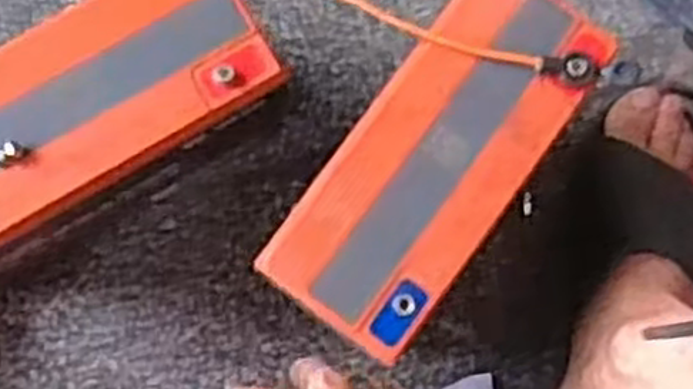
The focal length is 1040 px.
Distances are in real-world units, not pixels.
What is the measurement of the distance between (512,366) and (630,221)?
0.113 m

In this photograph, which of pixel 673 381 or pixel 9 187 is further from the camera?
pixel 673 381

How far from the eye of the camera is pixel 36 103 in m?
0.462

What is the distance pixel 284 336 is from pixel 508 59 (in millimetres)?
234

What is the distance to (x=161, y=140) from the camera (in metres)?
0.464

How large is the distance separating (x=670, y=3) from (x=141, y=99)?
360mm

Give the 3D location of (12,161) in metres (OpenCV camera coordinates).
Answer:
(-0.145, -0.014, 0.448)

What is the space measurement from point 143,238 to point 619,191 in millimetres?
285

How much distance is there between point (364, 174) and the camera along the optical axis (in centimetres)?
46.8

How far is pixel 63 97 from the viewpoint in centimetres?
46.5

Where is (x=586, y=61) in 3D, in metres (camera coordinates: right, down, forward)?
(0.108, -0.060, 0.474)

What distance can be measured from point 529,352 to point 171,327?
0.216m

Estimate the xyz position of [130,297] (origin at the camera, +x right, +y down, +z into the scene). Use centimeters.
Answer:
(-12.8, 6.1, 61.6)

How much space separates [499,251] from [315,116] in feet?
0.466

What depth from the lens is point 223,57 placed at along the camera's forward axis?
0.463 metres

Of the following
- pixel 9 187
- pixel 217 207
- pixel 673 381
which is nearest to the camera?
pixel 9 187

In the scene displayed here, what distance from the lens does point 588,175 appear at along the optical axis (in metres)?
0.639

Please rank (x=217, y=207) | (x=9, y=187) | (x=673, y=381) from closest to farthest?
(x=9, y=187), (x=673, y=381), (x=217, y=207)

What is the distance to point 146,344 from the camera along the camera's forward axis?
614 millimetres

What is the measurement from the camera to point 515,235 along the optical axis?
2.143 feet

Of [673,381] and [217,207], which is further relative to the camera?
[217,207]

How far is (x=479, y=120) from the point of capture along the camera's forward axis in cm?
47.3
